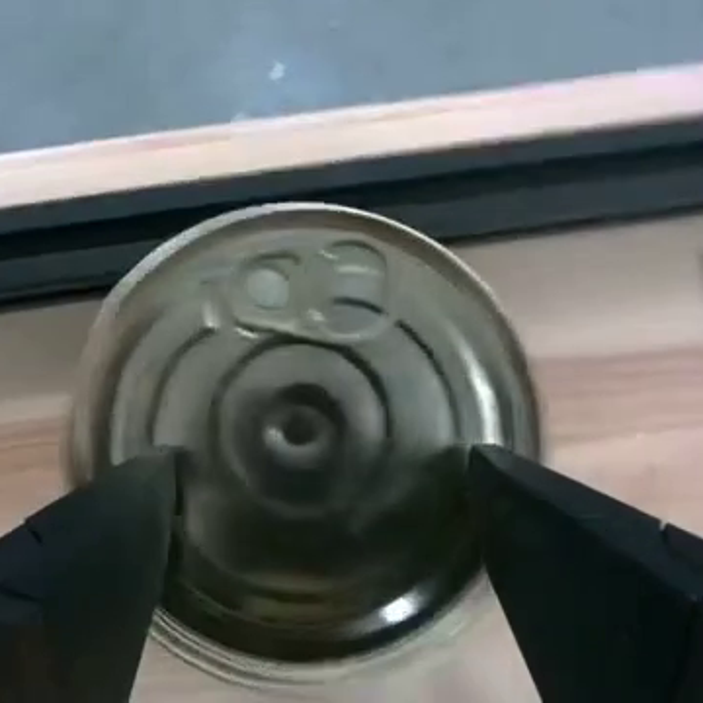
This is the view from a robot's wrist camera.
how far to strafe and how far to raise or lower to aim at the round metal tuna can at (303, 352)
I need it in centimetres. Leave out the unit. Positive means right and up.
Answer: (-0.3, 1.6)
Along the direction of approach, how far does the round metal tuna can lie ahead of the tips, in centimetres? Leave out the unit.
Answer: 1.4
